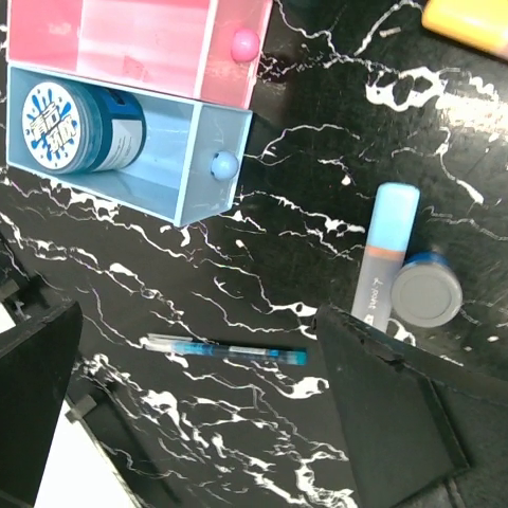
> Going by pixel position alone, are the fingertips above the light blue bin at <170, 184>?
No.
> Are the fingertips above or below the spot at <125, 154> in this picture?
Below.
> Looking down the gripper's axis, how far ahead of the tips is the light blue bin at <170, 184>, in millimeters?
Approx. 179 mm.
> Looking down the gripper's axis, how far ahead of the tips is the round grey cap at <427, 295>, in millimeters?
Approx. 38 mm.
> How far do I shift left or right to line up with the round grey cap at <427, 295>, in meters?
0.11 m right.
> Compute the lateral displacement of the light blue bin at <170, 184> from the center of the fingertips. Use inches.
1 in left.
